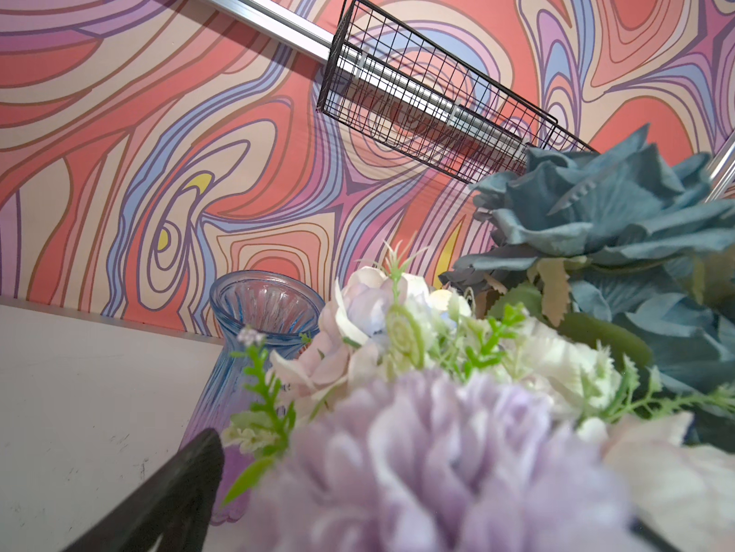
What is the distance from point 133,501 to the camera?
2.60 inches

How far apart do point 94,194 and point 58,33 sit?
180mm

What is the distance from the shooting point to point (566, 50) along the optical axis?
50.1 centimetres

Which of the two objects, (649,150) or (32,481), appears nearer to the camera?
(649,150)

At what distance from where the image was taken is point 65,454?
12.27 inches

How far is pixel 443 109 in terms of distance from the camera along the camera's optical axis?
450mm

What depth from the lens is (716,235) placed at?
0.336 feet

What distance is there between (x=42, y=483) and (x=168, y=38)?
477 mm

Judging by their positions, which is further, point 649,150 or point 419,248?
point 419,248

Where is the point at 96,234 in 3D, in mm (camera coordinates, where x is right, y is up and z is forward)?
(-405, 58, 459)

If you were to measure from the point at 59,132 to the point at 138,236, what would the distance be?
0.15 metres

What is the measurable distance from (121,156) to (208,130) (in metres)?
0.12

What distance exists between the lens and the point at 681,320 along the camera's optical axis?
120 millimetres

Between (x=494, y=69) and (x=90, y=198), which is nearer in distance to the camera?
(x=90, y=198)

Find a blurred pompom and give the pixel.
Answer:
[439,468]

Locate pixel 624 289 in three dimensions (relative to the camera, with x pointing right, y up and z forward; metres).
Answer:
(0.103, -0.005, 0.123)

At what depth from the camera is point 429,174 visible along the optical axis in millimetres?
534

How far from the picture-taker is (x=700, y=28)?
1.708 ft
